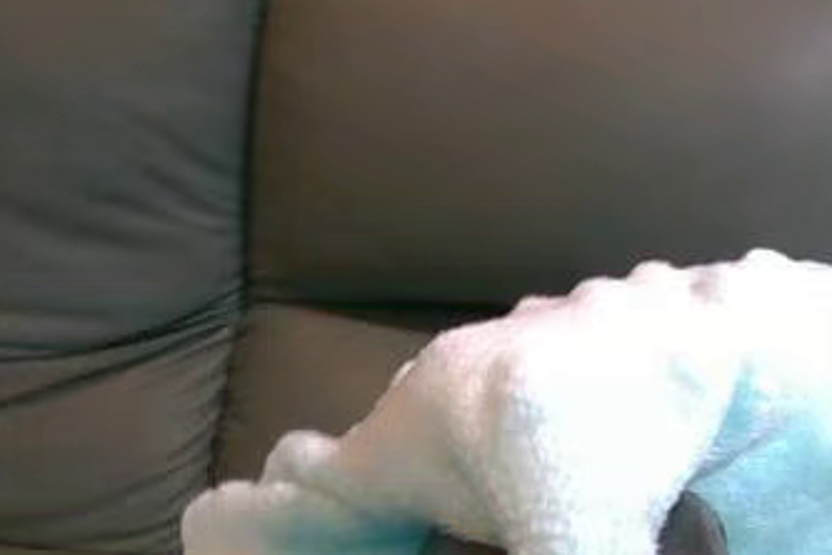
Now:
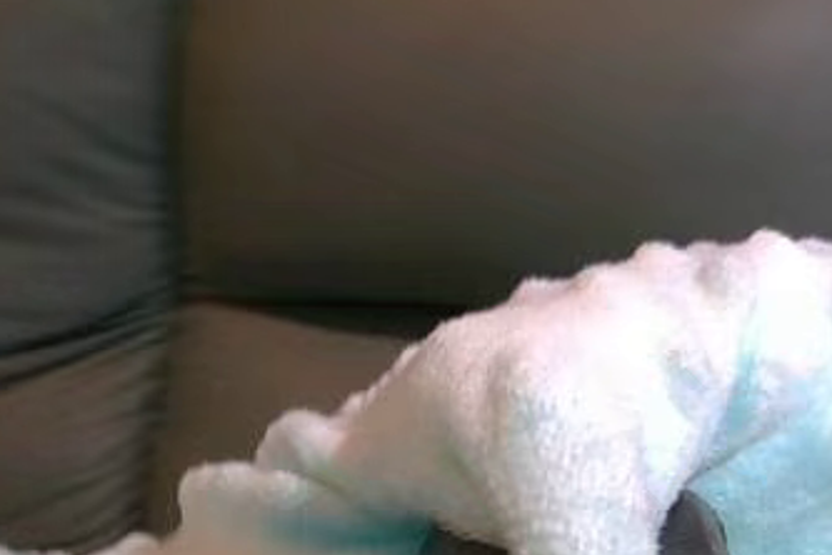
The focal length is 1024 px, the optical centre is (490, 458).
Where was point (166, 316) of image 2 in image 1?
[238, 316]
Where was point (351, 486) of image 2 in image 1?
moved
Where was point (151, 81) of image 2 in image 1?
[232, 98]
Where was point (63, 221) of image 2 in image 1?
[147, 227]
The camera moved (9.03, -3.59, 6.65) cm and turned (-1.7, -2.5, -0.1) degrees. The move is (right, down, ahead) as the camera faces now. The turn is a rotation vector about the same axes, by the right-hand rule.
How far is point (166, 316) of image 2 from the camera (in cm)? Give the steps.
In image 1: (238, 316)
Lens distortion: small
Without the rotation = (238, 316) rotated by (1.7, 2.5, 0.1) degrees = (284, 286)
Disparity in x = 284 − 166 = 118 px
Pixels from centre = 284 − 490 = -206 px
Depth = (focal length × move right − pixels from centre × move ahead) / disparity = (1024 × 9.03 − (-206) × 6.65) / 118 = (9246.72 − (-1369.9)) / 118 = 10616.62 / 118 = 90.0 cm
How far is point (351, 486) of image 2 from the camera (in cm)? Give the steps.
In image 1: it moved, so can't triangulate
Depth ≈ 10.6 cm
